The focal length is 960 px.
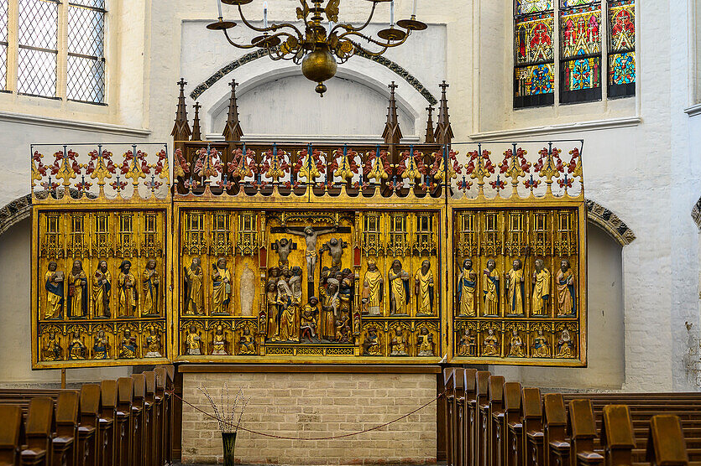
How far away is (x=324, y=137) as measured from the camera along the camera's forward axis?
55.6 ft

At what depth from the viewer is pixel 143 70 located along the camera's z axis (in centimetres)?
1614

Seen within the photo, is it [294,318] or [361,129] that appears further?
[361,129]

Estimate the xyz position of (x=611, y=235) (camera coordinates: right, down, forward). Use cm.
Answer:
(413, 5, 1527)

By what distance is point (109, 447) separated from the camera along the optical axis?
8.33 meters

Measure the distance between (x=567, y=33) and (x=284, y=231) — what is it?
6.93 m

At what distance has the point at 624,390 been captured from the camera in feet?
49.1

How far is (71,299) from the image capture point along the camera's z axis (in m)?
12.0

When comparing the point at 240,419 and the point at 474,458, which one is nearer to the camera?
the point at 474,458

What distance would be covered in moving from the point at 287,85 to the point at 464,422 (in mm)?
8465

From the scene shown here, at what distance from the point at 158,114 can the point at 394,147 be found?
4.63m

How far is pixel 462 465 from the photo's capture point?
1048 centimetres

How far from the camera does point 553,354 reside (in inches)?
479

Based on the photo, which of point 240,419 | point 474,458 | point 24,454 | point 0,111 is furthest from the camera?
point 0,111

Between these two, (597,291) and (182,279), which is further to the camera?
(597,291)

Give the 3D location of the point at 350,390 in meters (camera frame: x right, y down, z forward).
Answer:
(0.00, 2.00, 12.23)

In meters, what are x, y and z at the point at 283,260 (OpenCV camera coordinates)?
(-0.87, 0.35, 12.37)

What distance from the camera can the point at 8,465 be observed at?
221 inches

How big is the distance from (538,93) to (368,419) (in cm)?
723

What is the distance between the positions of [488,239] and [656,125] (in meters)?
4.10

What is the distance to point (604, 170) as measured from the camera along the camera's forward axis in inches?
598

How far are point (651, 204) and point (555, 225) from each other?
10.3 ft

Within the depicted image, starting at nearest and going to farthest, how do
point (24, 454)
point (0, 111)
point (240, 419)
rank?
point (24, 454) → point (240, 419) → point (0, 111)
